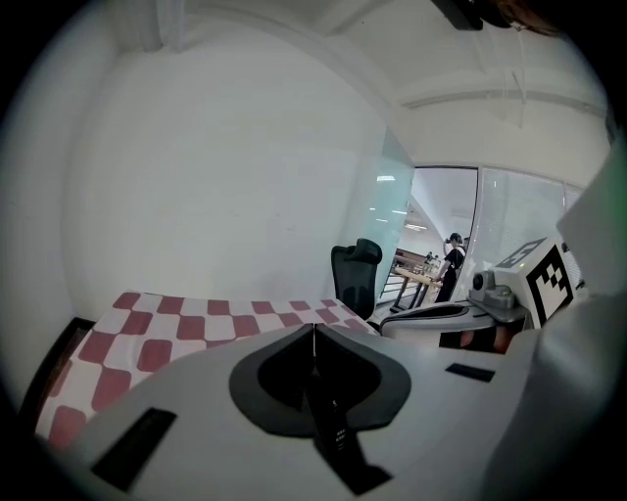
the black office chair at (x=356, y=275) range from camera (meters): 1.06
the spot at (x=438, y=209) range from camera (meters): 2.73
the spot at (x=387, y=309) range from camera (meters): 2.62
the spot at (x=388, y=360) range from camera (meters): 0.05
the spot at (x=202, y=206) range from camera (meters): 0.73
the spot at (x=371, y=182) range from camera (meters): 1.39
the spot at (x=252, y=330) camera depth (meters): 0.34
